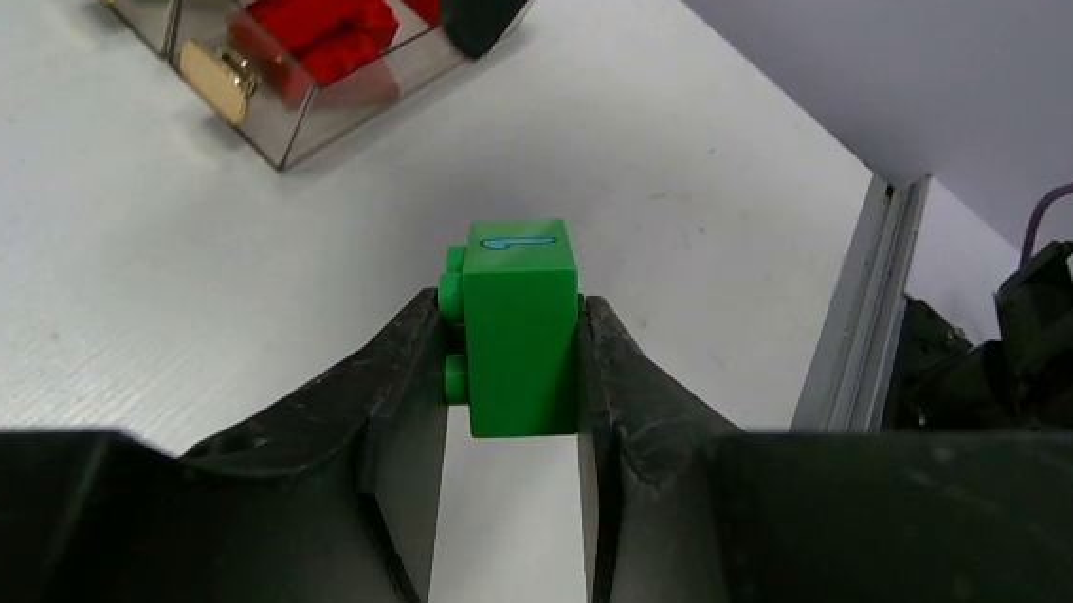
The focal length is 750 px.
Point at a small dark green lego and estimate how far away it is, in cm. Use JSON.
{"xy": [507, 287], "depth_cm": 12.4}
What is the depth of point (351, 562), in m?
0.070
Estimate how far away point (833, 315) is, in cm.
51.5
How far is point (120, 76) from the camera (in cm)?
34.2
